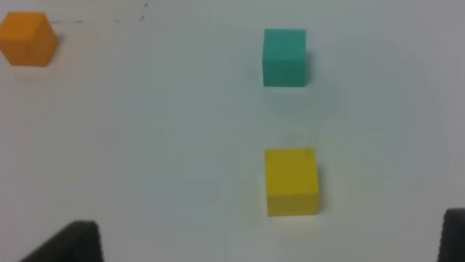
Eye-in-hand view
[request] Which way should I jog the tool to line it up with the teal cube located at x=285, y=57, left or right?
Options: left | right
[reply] right
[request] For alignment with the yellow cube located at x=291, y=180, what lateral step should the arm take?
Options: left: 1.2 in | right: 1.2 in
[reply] right: 1.2 in
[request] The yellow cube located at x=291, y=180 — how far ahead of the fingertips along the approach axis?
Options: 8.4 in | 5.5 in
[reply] 8.4 in
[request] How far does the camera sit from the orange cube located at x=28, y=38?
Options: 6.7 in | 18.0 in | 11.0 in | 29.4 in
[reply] 18.0 in
